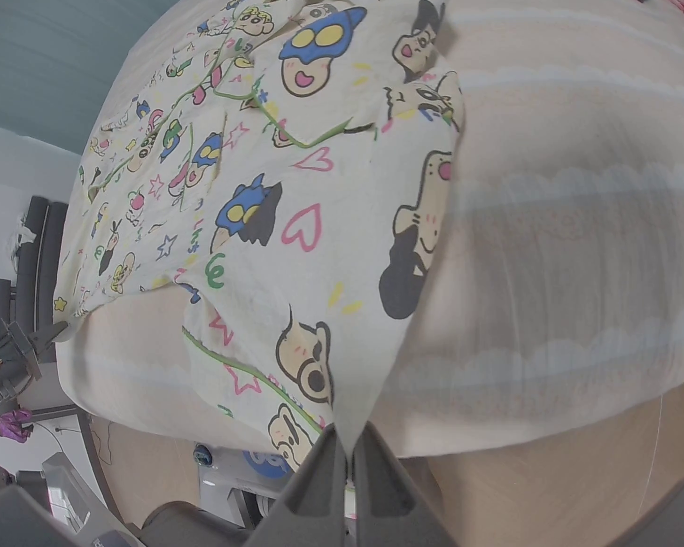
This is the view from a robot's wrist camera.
Judging by eye, pixel [158, 306] is 6 in from the camera.
Judging by eye, pixel [164, 400] is 6 in from the camera.
Judging by eye, pixel [561, 233] is 3 in from the camera.
Judging by eye, pixel [359, 138] is 4 in from the camera.
Judging by eye, pixel [230, 464] is 13 in from the camera.
Judging by eye, pixel [253, 233] is 5 in from the camera.
